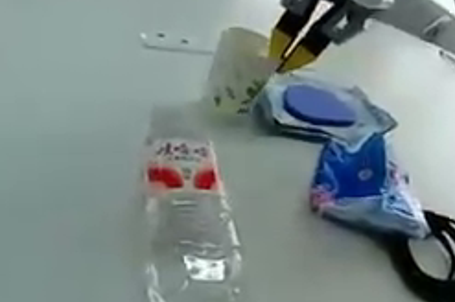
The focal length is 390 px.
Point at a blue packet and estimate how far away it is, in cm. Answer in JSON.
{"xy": [343, 199], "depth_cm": 34.4}
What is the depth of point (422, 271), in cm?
32.0
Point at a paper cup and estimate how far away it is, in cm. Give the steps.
Pixel: (242, 69)
Endpoints: (212, 63), (266, 81)
Span in pixels = sqrt((266 - 212)**2 + (81 - 63)**2) = 57 px
Actual span ~ 5.4 cm
Distance = focal length * actual span / span in pixels = 390 * 5.4 / 57 = 36.9 cm
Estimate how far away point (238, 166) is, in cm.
34.0
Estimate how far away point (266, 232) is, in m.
0.29
